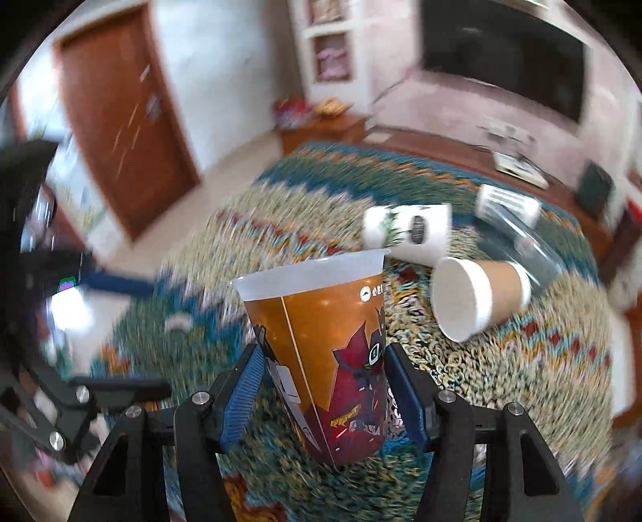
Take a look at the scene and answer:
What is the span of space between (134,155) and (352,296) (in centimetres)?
221.7

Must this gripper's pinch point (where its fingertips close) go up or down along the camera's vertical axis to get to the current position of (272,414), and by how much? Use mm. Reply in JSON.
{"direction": "down", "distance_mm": 72}

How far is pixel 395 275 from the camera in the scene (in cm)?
25.1

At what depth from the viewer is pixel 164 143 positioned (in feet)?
4.938

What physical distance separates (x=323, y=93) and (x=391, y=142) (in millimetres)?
608

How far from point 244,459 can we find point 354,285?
0.566ft

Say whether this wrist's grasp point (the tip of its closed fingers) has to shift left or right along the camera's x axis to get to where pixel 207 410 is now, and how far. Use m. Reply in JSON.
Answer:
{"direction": "left", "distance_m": 0.040}

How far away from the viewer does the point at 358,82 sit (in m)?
1.149

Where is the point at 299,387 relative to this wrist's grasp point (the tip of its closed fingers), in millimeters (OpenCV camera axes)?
(-13, 10, -25)

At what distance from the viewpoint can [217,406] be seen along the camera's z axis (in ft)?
0.232

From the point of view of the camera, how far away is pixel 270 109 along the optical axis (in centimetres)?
222.0

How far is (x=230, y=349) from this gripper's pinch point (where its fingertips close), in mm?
135

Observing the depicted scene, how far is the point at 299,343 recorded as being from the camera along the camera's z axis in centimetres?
9.8

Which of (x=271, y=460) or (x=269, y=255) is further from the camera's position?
(x=269, y=255)

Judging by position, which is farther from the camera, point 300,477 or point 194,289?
point 194,289

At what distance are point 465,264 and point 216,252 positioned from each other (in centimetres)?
29.6

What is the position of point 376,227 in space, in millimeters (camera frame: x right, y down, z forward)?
(51, -55, 236)

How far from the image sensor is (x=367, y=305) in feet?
0.336

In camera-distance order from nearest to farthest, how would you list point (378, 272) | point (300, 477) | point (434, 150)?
point (378, 272)
point (300, 477)
point (434, 150)

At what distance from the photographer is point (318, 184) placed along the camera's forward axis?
0.391 meters

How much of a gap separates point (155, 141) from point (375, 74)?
1.744m

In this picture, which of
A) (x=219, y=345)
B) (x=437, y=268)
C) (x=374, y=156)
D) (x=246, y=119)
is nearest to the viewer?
(x=437, y=268)

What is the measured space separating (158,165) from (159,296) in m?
2.003

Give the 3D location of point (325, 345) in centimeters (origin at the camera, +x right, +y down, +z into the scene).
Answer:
(0.0, 2.5, 9.8)

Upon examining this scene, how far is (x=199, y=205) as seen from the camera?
66.69 inches

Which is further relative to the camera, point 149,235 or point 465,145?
point 149,235

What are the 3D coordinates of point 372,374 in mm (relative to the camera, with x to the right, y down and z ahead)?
(22, 42, 108)
